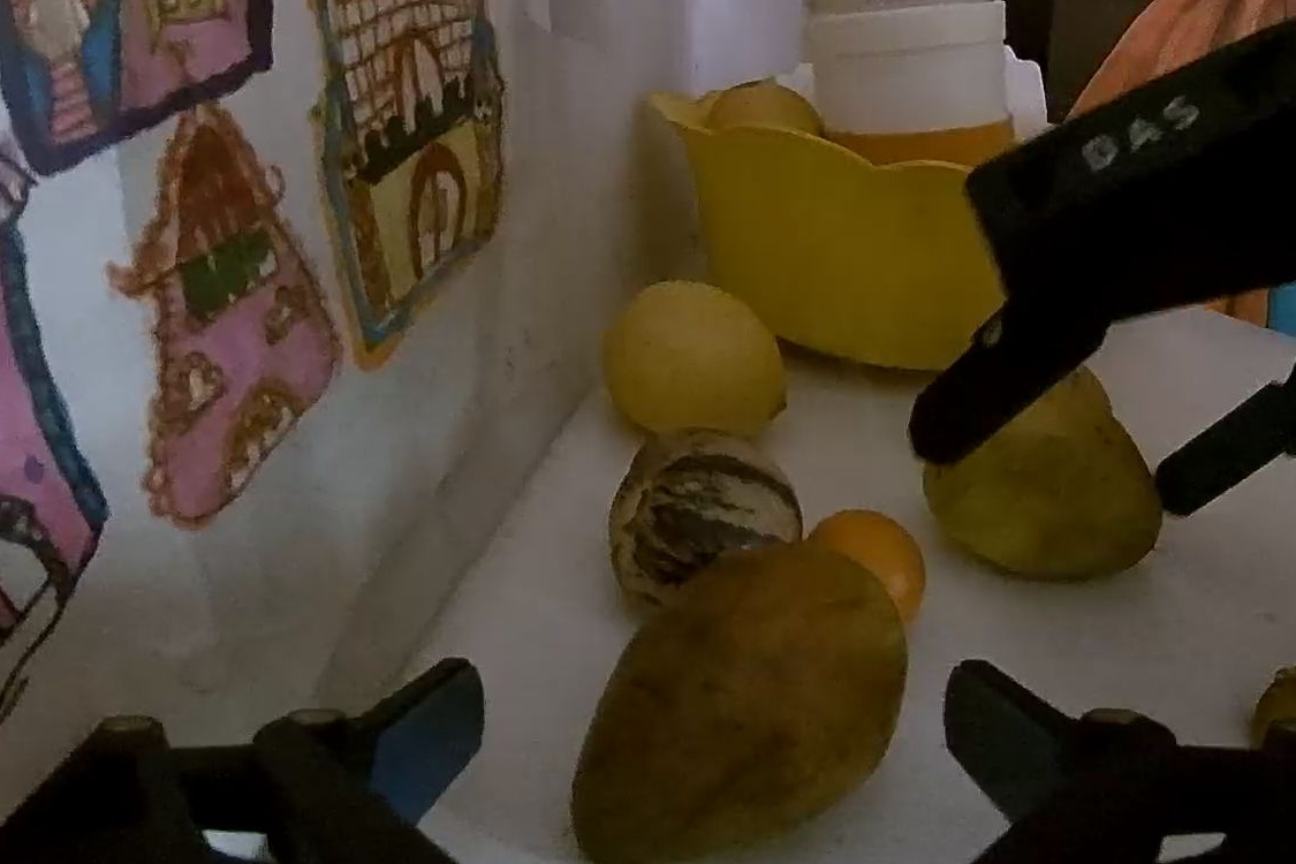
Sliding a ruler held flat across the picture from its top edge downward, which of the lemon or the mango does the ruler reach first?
the lemon
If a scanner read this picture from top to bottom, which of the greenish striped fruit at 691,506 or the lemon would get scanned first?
the lemon
